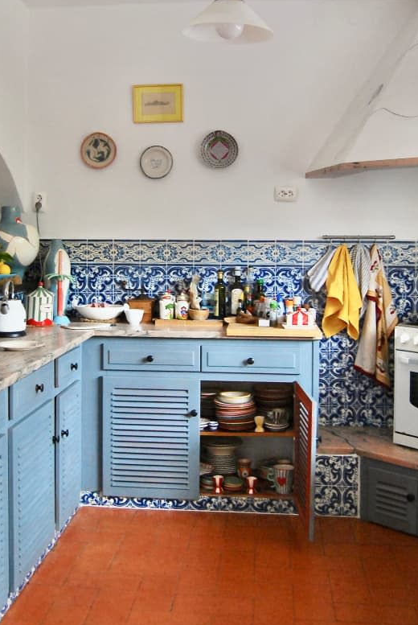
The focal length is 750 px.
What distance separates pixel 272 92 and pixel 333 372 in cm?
158

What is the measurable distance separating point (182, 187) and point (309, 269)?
84cm

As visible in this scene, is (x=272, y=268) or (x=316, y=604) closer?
(x=316, y=604)

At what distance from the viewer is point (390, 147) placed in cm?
343

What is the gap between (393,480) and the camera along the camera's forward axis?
362 cm

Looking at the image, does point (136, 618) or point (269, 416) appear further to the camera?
point (269, 416)

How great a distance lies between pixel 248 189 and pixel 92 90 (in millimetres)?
1057

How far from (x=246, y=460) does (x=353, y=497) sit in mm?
587

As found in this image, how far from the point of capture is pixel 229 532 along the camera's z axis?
11.8 ft

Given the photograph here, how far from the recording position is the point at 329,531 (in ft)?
11.9

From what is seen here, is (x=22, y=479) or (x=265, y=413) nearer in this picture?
(x=22, y=479)

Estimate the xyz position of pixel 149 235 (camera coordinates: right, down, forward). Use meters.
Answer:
(-0.34, -0.44, 4.19)

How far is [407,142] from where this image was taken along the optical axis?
3.40 meters

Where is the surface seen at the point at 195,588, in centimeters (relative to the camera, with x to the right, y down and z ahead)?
(-5, 109, 303)

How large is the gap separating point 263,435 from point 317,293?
86cm

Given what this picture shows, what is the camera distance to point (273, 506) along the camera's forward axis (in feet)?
12.6

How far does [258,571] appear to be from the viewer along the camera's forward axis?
126 inches

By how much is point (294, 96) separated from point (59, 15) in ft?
4.65

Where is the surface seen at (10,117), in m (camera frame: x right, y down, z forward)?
(-1.07, -1.05, 3.93)

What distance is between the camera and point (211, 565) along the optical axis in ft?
10.6

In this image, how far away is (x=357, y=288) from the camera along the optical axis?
4.03 metres
